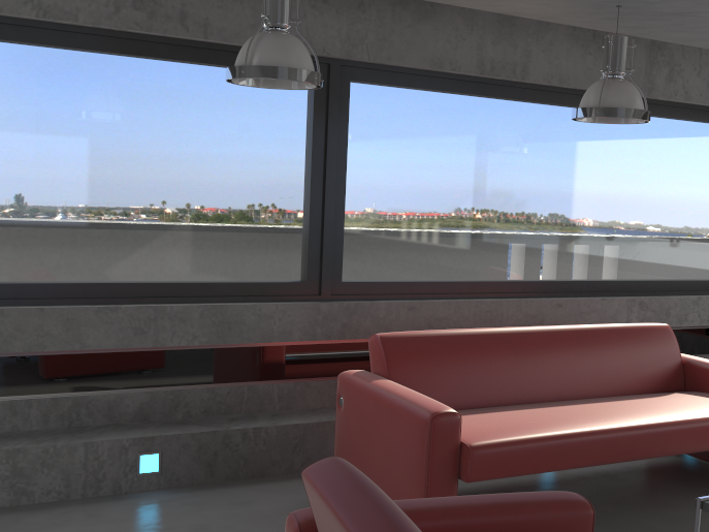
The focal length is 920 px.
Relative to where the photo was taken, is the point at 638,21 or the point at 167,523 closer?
the point at 167,523

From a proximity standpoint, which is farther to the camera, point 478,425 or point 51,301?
point 51,301

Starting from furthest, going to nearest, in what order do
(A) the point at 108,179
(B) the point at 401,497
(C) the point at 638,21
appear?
1. (A) the point at 108,179
2. (C) the point at 638,21
3. (B) the point at 401,497

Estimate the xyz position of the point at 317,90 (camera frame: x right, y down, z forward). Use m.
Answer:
(-0.22, -1.07, 5.65)

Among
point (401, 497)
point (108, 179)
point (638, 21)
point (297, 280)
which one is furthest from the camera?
point (297, 280)

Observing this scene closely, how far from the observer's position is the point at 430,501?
2941 millimetres

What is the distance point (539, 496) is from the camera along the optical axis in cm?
304

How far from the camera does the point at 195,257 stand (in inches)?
215

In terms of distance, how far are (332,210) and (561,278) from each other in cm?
197

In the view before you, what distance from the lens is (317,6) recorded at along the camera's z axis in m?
5.49

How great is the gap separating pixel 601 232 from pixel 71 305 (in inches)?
151

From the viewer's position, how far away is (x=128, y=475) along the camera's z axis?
4.93 metres

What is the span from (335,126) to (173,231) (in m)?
1.19

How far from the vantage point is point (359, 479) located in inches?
97.2

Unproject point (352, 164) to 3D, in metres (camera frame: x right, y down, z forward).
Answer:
(-0.01, -0.64, 5.86)

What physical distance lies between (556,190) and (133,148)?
3.03 m

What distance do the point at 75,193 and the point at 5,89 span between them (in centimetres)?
64

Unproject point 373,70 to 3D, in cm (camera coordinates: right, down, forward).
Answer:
(12, -123, 580)

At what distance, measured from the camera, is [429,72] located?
19.5 feet

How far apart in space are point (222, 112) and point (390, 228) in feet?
4.37

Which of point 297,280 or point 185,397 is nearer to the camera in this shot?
point 185,397

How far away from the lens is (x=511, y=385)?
17.4 ft

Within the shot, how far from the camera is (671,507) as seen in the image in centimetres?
497
